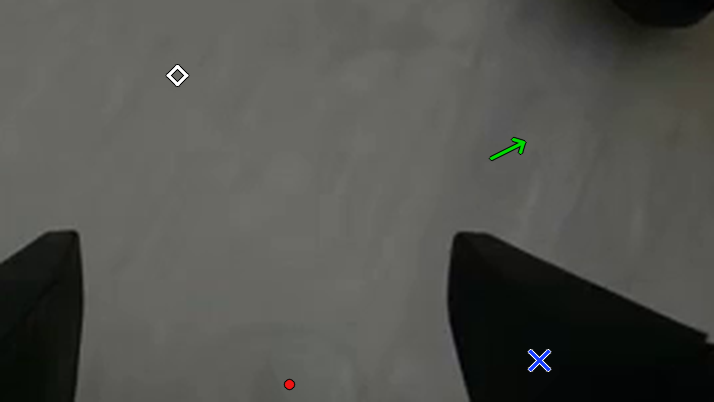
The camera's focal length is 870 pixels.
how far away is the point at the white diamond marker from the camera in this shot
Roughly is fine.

about 20 cm

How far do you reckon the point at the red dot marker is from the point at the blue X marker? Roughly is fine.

about 10 cm

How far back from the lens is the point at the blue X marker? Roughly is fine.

about 9 cm

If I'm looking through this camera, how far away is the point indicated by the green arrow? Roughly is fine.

about 21 cm

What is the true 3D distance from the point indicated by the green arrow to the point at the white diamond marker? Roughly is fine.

about 8 cm

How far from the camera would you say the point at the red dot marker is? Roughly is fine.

about 18 cm

